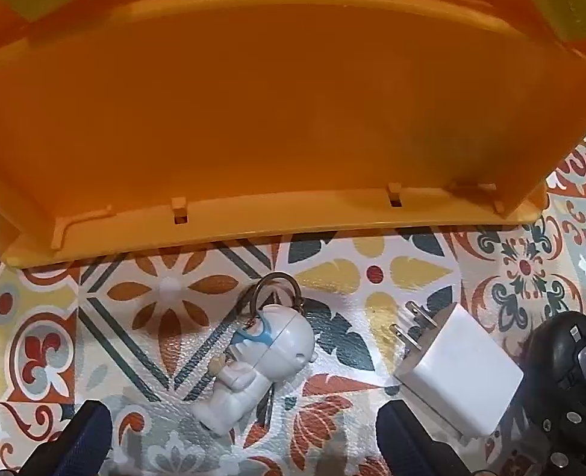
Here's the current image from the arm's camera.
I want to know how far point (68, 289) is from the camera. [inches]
5.9
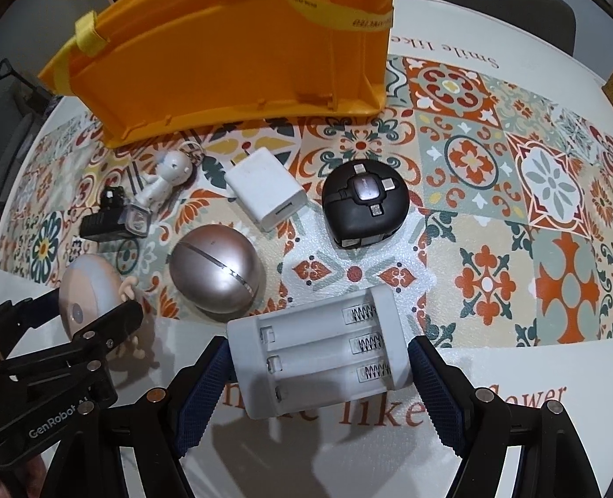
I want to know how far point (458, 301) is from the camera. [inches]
6.0
